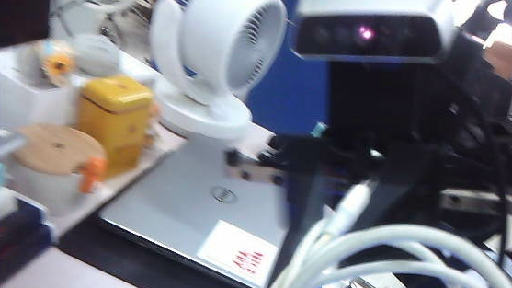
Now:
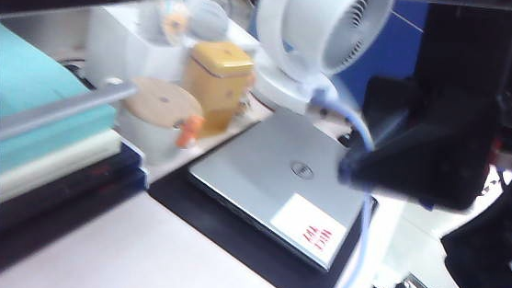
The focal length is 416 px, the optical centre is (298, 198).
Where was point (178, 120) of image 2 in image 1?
[77, 164]
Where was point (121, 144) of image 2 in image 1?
[18, 201]
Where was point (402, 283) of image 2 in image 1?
[349, 286]
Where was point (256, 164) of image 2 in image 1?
[173, 197]
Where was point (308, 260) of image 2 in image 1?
[242, 287]
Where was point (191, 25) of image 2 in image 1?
[78, 63]
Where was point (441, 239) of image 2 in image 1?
hidden
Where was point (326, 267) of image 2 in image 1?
out of view
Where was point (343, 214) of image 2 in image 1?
[272, 233]
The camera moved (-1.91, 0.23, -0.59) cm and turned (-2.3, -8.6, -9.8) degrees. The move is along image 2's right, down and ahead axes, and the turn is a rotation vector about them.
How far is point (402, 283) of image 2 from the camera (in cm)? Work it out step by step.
In image 1: (349, 286)
Lens distortion: small
Without the rotation = (349, 286) rotated by (2.3, 8.6, 9.8) degrees = (398, 284)
Parallax in x = 398 − 402 = -4 px, too small to triangulate
Depth by eye ≈ 178.7 cm
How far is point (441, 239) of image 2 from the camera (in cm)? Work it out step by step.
In image 1: hidden, so can't triangulate
Depth by eye ≈ 141.4 cm
